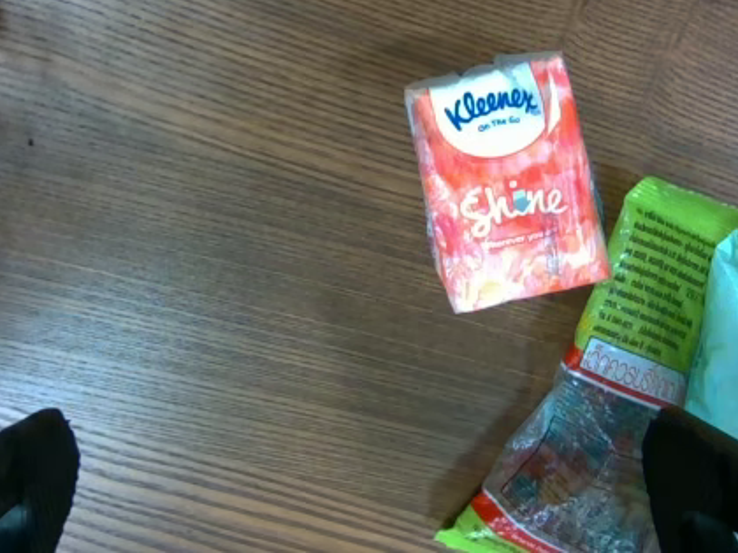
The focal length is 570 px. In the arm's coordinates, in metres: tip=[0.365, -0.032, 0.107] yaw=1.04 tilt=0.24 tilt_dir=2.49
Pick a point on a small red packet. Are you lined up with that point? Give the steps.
Small red packet: at (515, 236)
Spot straight below the gripper: (352, 257)
Offset right in the picture: about 0.051 m
Offset up in the picture: about 0.016 m
Picture right, in the arm's axes = (cos(yaw), sin(yaw)) = (cos(1.04), sin(1.04)) = (0.506, 0.862)
Picture up, in the arm's axes = (-sin(yaw), cos(yaw)) = (-0.862, 0.506)
Move = offset right * picture right + offset up * picture up = 0.051 * (0.506, 0.862) + 0.016 * (-0.862, 0.506) = (0.012, 0.052) m
Target = tip + move = (0.365, -0.032) + (0.012, 0.052) = (0.377, 0.020) m
Distance to move = sqrt(0.012^2 + 0.052^2) = 0.053 m
Lined up (within 0.02 m)? 0.053 >= 0.02, so no
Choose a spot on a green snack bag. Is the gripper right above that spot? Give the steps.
Green snack bag: at (559, 501)
Spot straight below the gripper: (352, 257)
Offset right in the picture: about 0.078 m
Offset up in the picture: about -0.090 m
Picture right, in the arm's axes = (cos(yaw), sin(yaw)) = (cos(1.04), sin(1.04)) = (0.506, 0.862)
Picture up, in the arm's axes = (-sin(yaw), cos(yaw)) = (-0.862, 0.506)
Move = offset right * picture right + offset up * picture up = 0.078 * (0.506, 0.862) + (-0.090) * (-0.862, 0.506) = (0.117, 0.022) m
Target = tip + move = (0.365, -0.032) + (0.117, 0.022) = (0.482, -0.010) m
Distance to move = sqrt(0.117^2 + 0.022^2) = 0.119 m
Lined up (within 0.02 m)? 0.119 >= 0.02, so no
